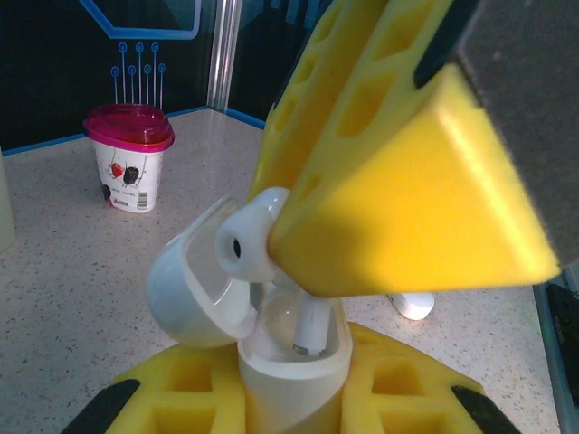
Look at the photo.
Q: Could you tell me the width of the magenta-lidded cup at 131,135?
A: around 87 mm
Q: Length of the magenta-lidded cup at 131,135 (longest side)?
A: around 126 mm
Q: Find the distance between the magenta-lidded cup at 131,135 and the camera.
A: around 373 mm
